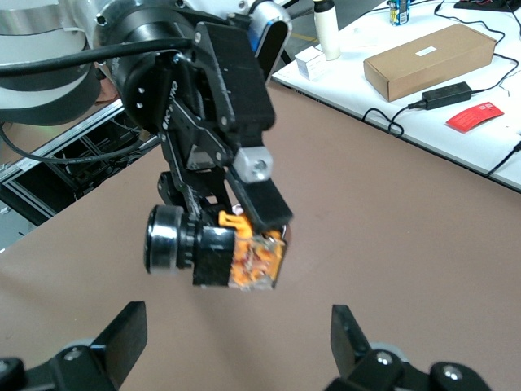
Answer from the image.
The horizontal and vertical correction to target the switch at 217,251 is 0.6 in to the left and 1.0 in up.
Looking down the gripper's axis, the fingertips are behind the switch at 217,251 by 1.1 in.
